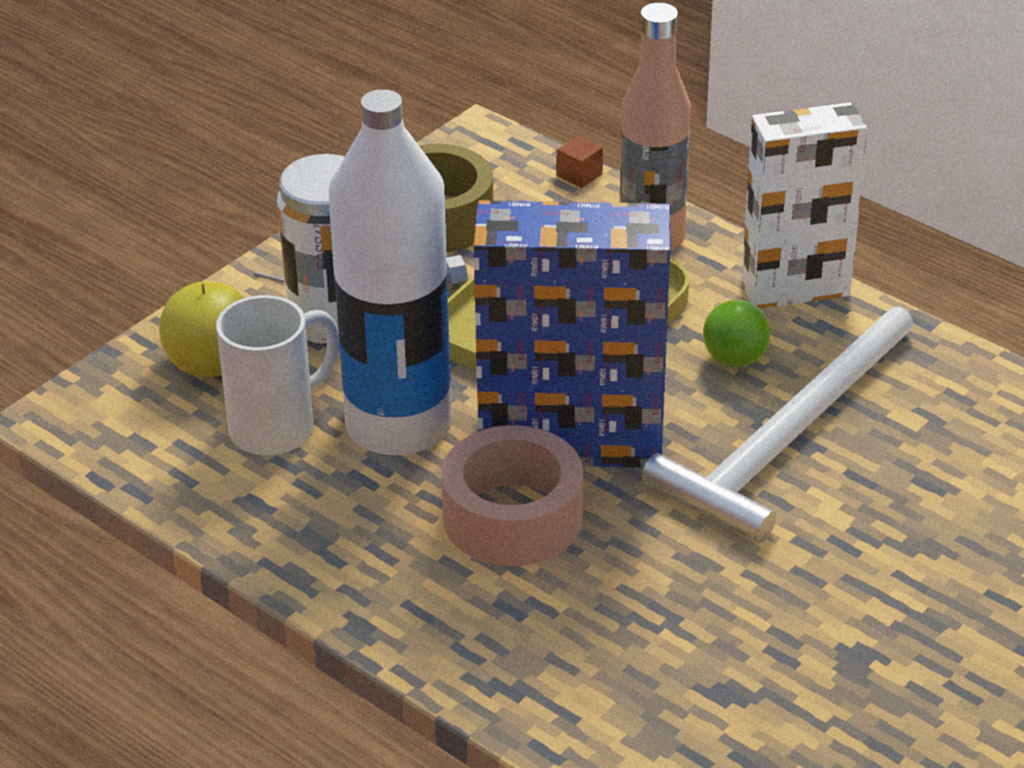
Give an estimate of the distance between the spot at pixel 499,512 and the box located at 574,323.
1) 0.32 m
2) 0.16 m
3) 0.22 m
2) 0.16 m
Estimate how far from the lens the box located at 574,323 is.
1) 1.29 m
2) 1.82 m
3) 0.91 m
2) 1.82 m
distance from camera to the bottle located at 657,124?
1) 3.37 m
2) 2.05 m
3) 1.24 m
2) 2.05 m
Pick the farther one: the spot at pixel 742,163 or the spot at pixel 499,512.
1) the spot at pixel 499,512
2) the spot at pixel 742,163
2) the spot at pixel 742,163
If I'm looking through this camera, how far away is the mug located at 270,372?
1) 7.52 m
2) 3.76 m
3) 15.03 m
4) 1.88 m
4) 1.88 m
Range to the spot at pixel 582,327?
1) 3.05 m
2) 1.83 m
2) 1.83 m
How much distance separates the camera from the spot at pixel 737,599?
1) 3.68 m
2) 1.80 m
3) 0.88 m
2) 1.80 m
